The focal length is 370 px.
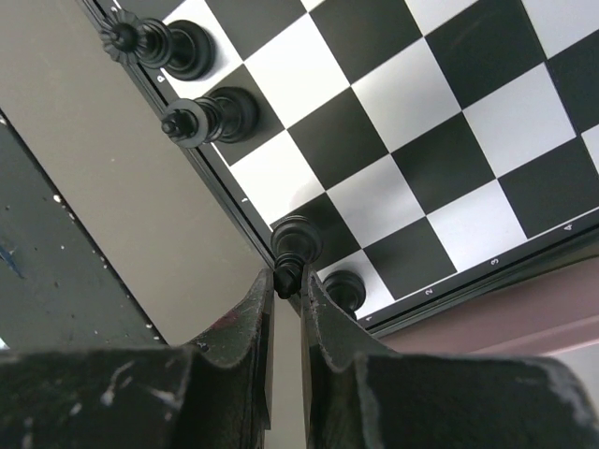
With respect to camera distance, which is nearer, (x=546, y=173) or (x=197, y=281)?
(x=546, y=173)

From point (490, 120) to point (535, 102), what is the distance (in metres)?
0.02

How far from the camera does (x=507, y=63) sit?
0.499 ft

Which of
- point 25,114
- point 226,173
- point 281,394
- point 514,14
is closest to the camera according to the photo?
point 514,14

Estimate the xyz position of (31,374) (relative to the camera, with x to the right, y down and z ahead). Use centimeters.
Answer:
(-2.4, 1.3, 3.2)

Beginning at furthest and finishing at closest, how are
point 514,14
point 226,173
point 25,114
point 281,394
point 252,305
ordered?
point 281,394, point 25,114, point 226,173, point 514,14, point 252,305

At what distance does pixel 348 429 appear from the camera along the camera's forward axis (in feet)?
0.12

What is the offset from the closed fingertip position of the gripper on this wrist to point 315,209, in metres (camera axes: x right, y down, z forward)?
(0.012, -0.030, 0.037)

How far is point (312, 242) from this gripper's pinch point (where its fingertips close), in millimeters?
22

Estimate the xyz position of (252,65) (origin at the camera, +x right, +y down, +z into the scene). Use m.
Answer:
(-0.022, -0.074, 0.167)

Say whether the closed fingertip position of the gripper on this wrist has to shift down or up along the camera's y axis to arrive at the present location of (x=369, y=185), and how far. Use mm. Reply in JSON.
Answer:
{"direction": "up", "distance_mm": 40}

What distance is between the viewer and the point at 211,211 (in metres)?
0.22

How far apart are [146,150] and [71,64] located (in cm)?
6.0

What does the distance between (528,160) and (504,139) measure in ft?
0.05

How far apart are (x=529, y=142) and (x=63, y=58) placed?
24.3 centimetres

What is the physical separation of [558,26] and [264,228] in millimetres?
155

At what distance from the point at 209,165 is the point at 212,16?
68 millimetres

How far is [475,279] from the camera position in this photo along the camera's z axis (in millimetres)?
186

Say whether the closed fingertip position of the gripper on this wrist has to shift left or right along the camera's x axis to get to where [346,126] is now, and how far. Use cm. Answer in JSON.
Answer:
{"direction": "right", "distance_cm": 2.6}

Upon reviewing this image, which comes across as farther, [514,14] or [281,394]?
[281,394]

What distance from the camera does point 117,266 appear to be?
0.24 meters

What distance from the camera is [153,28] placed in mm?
133

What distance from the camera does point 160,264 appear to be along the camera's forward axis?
0.774 ft

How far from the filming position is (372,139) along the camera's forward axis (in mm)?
170

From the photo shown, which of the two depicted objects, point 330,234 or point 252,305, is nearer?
point 252,305

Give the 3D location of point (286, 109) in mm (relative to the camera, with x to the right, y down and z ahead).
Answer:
(-6, -55, 172)

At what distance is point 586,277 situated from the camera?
0.601ft
